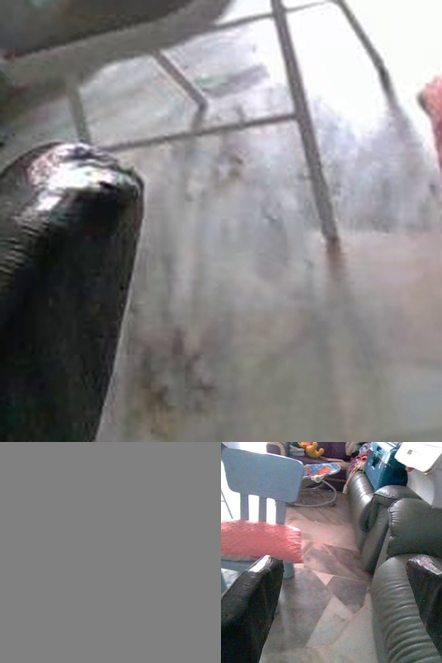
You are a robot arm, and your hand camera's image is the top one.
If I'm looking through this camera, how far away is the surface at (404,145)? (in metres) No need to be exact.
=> 1.33
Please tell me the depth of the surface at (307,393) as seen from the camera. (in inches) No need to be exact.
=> 43
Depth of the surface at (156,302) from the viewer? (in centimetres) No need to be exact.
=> 136
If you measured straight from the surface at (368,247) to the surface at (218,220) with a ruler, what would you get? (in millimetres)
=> 309
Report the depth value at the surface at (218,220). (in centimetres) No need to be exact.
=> 143
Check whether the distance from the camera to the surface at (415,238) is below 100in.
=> yes
